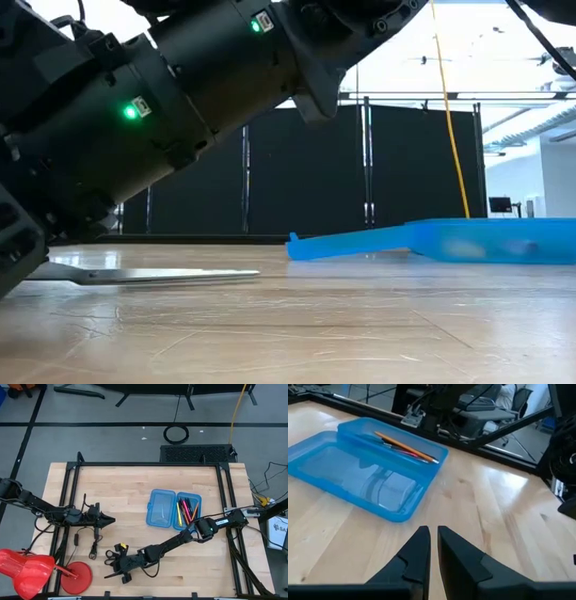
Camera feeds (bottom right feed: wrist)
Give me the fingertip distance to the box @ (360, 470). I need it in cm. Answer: ~30.1 centimetres
